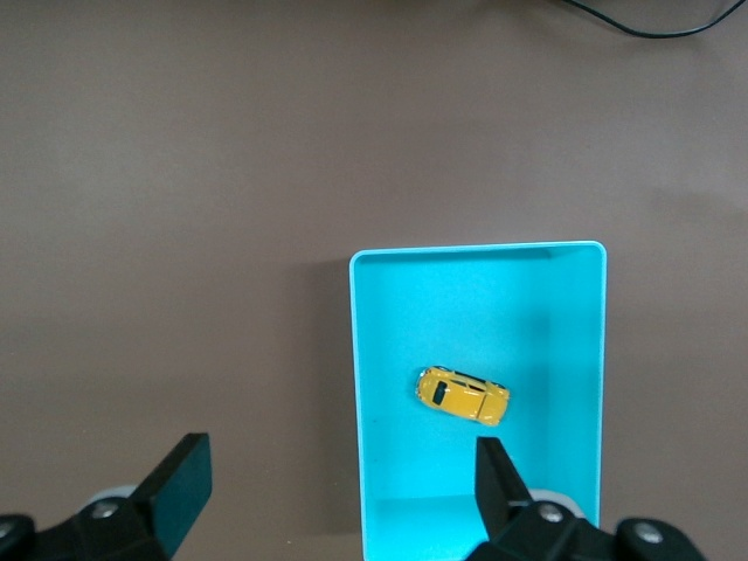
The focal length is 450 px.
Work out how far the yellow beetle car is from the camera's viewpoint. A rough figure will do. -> Estimated at 50 cm.
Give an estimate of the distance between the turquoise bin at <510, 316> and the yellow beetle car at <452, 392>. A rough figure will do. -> About 11 cm.
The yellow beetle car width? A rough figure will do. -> The yellow beetle car: about 5 cm.
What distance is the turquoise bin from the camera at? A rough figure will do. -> Roughly 53 cm.
